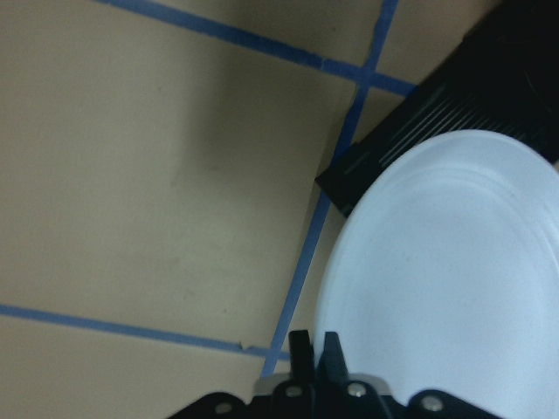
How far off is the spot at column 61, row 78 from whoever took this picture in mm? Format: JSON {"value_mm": 256}
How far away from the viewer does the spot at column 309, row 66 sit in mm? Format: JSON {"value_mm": 270}
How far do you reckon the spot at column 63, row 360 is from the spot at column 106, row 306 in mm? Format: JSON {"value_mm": 61}
